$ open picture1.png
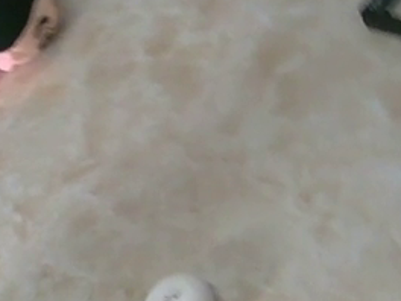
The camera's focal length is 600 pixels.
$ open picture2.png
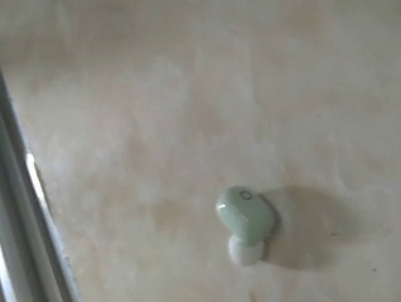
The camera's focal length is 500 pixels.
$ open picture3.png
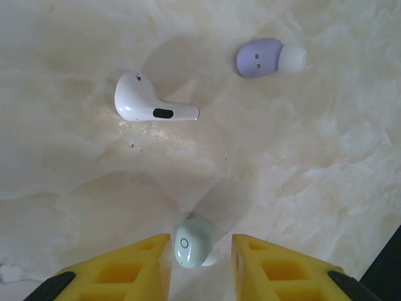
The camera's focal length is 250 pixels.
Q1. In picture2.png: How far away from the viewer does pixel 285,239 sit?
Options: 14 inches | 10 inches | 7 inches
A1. 7 inches

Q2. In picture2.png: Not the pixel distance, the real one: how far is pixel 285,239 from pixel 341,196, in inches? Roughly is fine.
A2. 1 inch

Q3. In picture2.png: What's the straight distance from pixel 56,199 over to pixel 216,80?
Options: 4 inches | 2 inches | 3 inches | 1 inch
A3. 4 inches

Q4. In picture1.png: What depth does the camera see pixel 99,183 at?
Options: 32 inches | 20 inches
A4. 20 inches

